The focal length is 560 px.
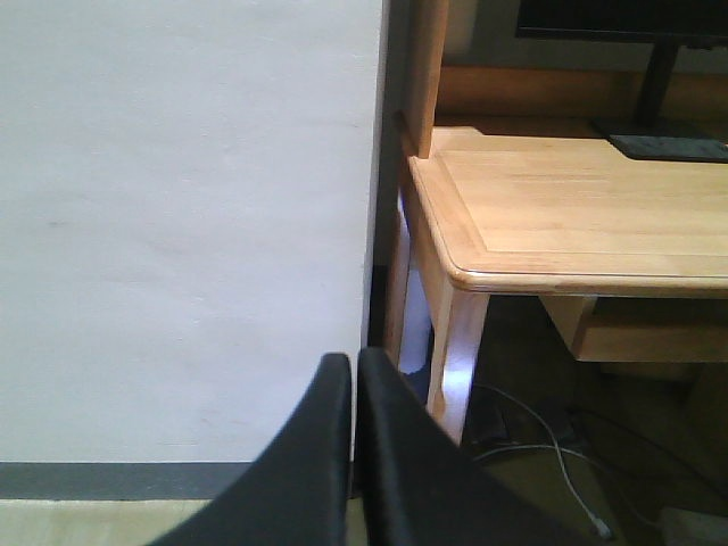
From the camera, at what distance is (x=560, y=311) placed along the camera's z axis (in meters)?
0.619

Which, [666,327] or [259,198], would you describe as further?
[259,198]

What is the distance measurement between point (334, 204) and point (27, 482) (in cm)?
81.9

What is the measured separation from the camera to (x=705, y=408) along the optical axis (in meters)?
1.357

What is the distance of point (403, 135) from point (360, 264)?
0.677ft

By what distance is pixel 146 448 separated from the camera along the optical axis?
1046mm

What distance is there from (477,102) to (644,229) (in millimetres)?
428

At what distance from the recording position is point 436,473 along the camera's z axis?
0.074m

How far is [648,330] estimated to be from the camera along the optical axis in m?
0.583

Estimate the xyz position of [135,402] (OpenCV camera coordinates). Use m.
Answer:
(-0.377, 0.264, 0.985)

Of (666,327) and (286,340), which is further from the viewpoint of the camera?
(286,340)

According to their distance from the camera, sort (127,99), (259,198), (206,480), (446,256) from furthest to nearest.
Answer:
(206,480) > (259,198) > (127,99) > (446,256)

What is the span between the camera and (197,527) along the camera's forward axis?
0.062 meters

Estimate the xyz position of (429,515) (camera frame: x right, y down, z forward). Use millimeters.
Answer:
(8, 30, 63)

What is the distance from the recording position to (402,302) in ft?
3.679

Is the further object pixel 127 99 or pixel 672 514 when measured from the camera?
pixel 672 514

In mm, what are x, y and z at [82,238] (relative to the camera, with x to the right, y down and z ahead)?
(-392, -17, 822)

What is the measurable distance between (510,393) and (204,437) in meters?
0.789

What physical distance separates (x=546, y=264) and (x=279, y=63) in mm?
405

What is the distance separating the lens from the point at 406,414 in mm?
90

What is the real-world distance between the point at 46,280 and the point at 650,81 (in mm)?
986

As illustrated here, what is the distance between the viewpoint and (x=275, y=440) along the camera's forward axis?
0.084m

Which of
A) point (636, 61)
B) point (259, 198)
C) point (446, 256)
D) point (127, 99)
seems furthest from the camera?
point (636, 61)
